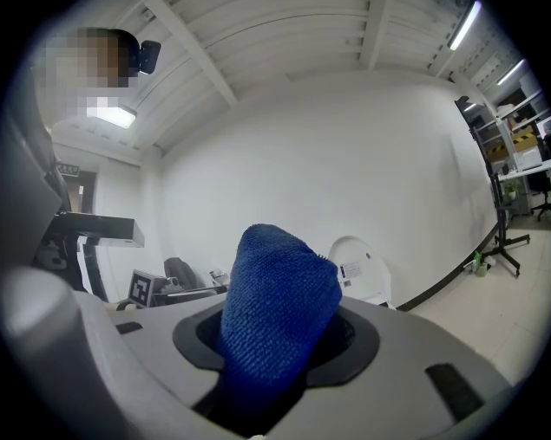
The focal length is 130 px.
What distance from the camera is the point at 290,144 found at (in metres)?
0.998

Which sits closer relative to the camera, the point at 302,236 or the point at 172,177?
the point at 302,236

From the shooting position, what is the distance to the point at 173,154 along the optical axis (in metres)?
1.378

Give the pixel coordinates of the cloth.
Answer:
(275, 305)

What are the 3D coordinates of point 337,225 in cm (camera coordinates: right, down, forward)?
(44.8, 4.1, 88.7)

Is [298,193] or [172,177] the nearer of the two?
[298,193]

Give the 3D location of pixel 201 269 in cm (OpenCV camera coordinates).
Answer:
(-69.6, 47.1, 110.2)

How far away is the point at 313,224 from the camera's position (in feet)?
3.011

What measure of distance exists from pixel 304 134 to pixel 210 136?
3.290 ft

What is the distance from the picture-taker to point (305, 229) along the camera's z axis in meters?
0.927

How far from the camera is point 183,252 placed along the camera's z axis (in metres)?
1.176

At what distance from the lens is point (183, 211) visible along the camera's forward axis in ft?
3.989

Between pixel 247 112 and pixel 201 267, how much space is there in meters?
1.619

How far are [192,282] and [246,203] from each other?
34.65 inches

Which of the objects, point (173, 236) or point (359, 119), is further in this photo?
point (173, 236)

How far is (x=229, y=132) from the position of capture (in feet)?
3.740

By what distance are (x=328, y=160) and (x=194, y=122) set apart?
160.3 cm

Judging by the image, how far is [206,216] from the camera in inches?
44.29
